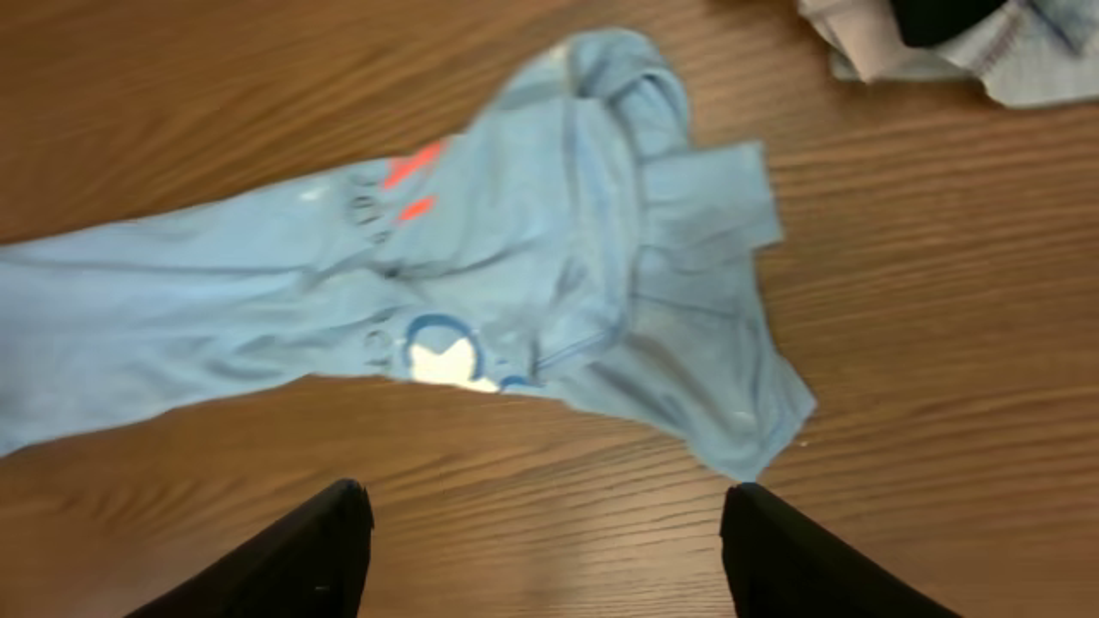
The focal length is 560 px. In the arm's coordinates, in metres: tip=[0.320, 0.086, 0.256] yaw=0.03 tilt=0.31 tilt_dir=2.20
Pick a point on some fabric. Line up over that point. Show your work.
Fabric: at (517, 260)
Where the gripper would land: (619, 293)
Gap right in the image ~ -0.062 m
Gap up in the image ~ 0.019 m
Image right, in the arm's axes = (cos(yaw), sin(yaw)) = (cos(0.03), sin(0.03)) = (1.000, 0.030)
Image up, in the arm's axes = (-sin(yaw), cos(yaw)) = (-0.030, 1.000)
Move = gap right * image right + gap up * image up = -0.062 * (1.000, 0.030) + 0.019 * (-0.030, 1.000) = (-0.063, 0.017) m
New position = tip + move = (0.320, 0.086) + (-0.063, 0.017) = (0.257, 0.103) m
Length of the move = sqrt((-0.063)**2 + 0.017**2) = 0.065 m
Lined up already (within 0.02 m)? 0.065 >= 0.02, so no
